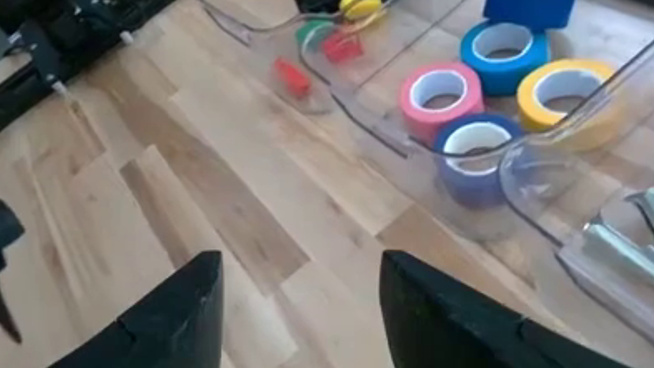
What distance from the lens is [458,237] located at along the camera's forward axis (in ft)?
1.239

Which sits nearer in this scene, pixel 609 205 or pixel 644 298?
pixel 644 298

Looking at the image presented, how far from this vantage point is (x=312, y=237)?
1.356 ft

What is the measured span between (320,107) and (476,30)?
0.143 meters

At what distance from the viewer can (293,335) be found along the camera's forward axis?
1.213 ft

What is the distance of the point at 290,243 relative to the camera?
415 mm

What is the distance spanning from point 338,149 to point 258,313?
0.503 feet

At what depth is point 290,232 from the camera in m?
0.421

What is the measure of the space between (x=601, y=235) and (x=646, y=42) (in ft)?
0.613

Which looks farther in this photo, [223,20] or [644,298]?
[223,20]

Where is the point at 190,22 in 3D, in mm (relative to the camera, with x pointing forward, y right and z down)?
(655, -172, -202)

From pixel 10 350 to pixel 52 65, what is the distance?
383 millimetres

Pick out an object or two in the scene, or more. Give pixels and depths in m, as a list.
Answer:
- tape rolls (501, 72): 0.413 m

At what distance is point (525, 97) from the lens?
15.46 inches

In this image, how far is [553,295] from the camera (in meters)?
0.339

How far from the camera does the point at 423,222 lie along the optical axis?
1.286 feet

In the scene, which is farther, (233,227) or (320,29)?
(320,29)

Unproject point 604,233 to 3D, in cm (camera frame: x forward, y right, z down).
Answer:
(31.9, 15.2, 2.8)
